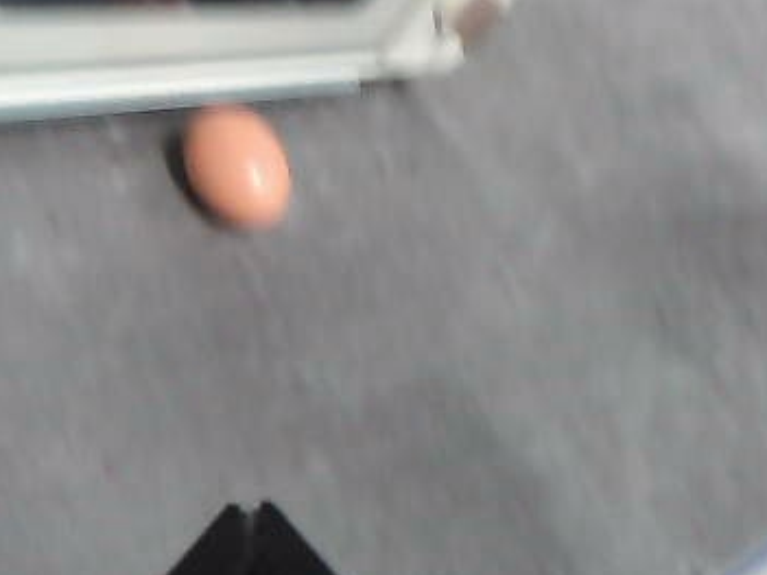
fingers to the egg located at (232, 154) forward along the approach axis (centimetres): 32
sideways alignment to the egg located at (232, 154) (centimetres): 1 left
